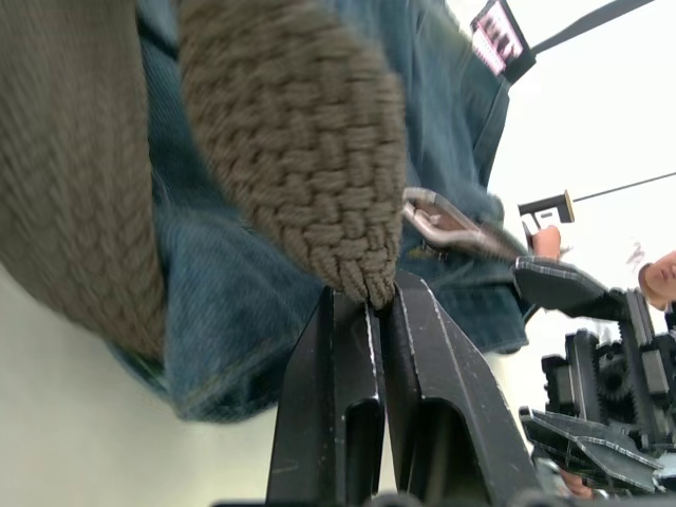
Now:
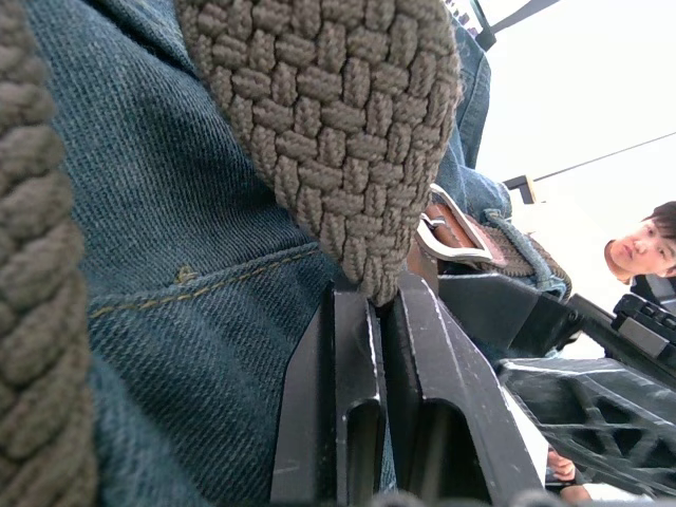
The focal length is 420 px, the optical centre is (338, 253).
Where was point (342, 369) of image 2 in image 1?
on the gripper
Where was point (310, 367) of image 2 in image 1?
on the gripper
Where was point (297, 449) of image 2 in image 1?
on the gripper
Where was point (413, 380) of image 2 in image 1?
on the gripper
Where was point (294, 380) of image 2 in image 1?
on the gripper
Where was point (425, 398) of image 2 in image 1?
on the gripper
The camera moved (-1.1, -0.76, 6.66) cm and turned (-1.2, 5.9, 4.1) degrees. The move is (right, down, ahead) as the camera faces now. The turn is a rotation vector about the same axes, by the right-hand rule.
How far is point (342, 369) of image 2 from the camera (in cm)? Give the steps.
Same point in image 1: it moves with the camera, so can't triangulate
Depth by eye ≈ 6.4 cm
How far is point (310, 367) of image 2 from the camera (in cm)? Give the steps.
Same point in image 1: it moves with the camera, so can't triangulate
Depth by eye ≈ 6.7 cm
